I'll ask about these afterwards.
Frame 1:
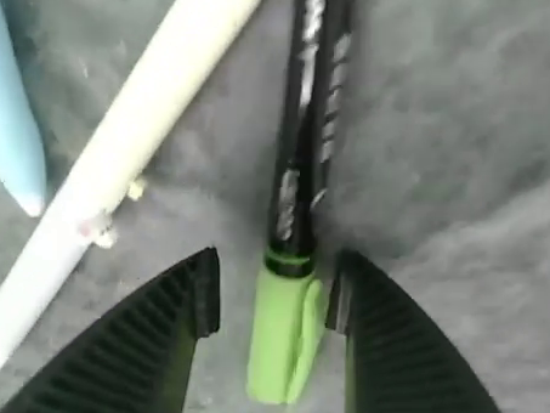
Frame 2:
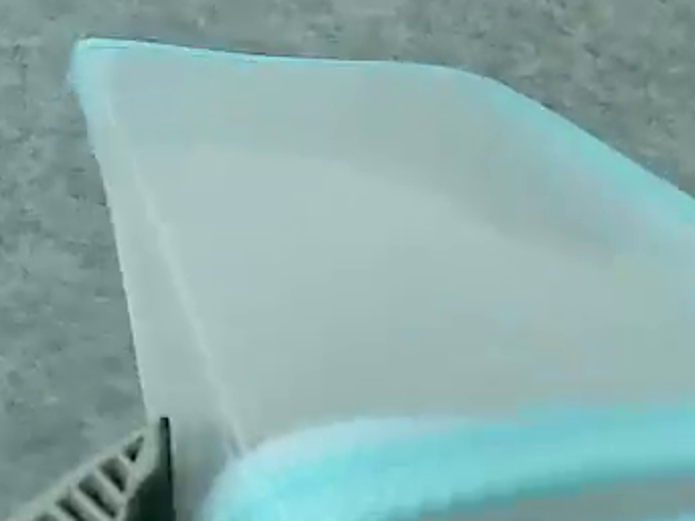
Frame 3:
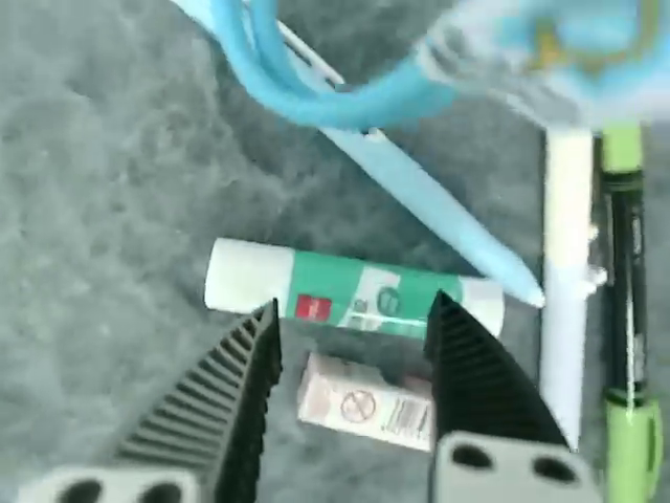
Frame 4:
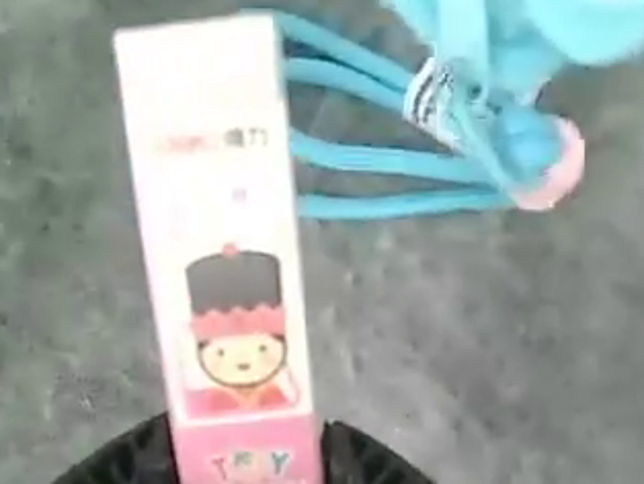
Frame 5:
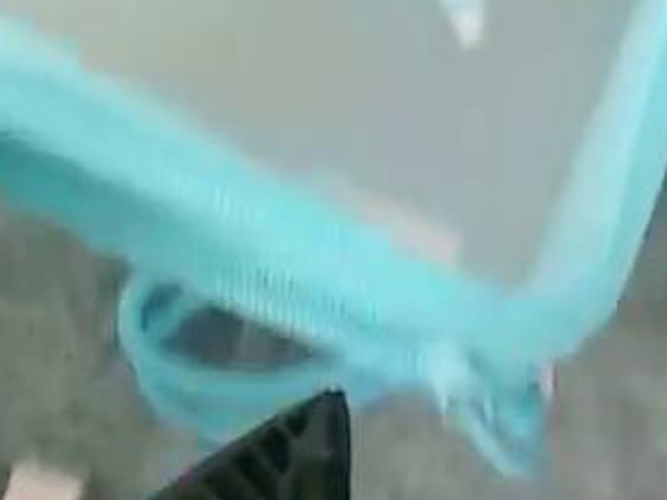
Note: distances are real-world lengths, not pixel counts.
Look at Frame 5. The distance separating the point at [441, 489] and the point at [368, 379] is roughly 1.3 inches.
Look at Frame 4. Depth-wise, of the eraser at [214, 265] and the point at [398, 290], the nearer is the eraser at [214, 265].
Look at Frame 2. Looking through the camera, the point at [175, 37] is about 11.8 inches away.
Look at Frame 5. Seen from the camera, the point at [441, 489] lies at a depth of 10.4 inches.
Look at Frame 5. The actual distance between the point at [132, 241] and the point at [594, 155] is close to 3.3 inches.
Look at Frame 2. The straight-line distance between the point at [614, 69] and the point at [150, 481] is 10.5 inches.
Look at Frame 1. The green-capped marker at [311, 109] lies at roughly 4.2 inches from the camera.
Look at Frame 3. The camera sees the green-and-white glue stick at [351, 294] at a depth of 5.0 inches.
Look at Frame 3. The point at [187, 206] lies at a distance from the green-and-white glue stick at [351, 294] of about 2.1 inches.
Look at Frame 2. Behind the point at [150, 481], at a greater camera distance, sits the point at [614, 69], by 8.7 inches.
